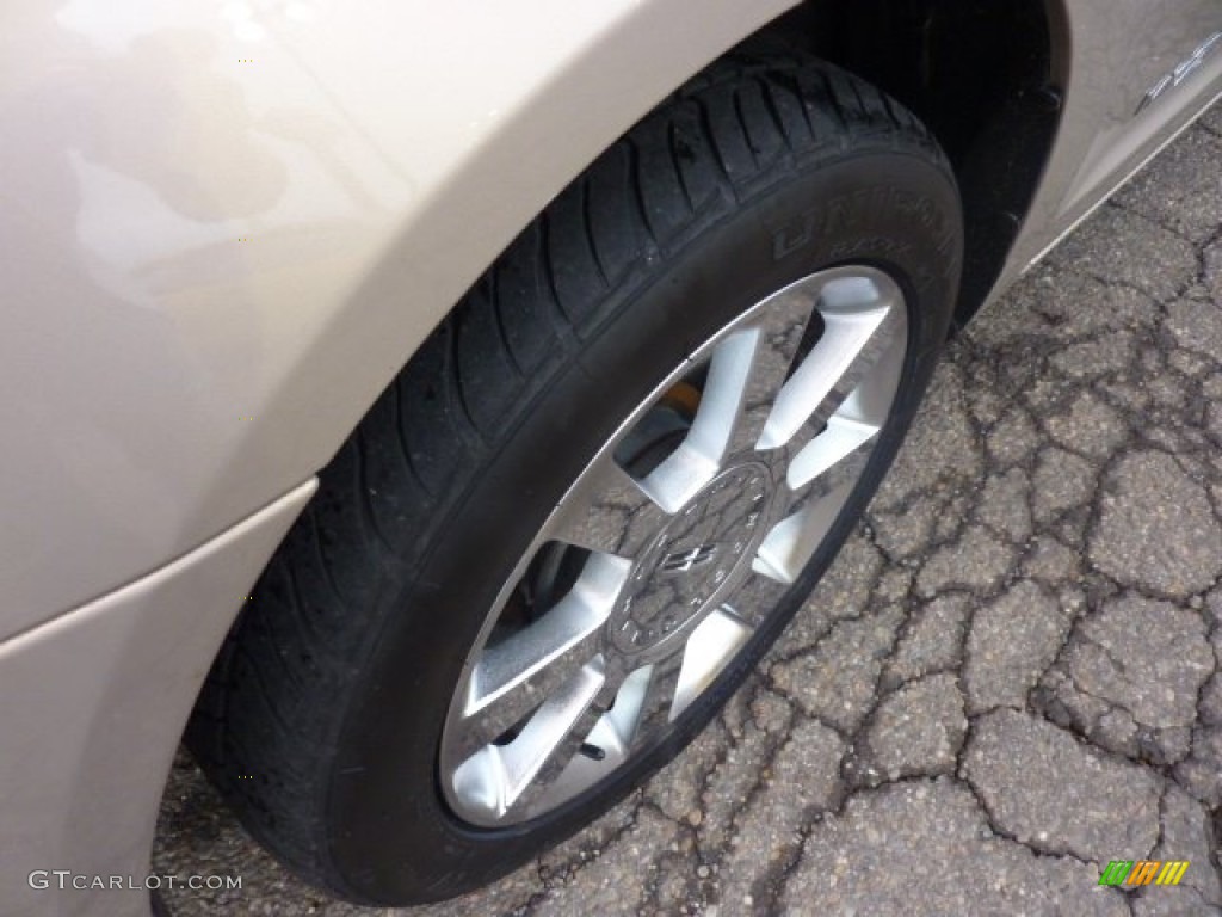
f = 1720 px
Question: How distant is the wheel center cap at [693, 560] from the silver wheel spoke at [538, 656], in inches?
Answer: It's about 6 in.

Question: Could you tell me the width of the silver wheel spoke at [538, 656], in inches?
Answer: Just about 2 in.

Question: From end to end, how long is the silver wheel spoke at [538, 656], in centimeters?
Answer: around 18 cm

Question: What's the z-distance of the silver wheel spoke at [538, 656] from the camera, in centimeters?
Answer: Maybe 120 cm.

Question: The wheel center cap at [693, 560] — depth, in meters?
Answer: 1.28 m or so.

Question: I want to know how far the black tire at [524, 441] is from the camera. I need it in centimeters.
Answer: 102 cm from the camera.

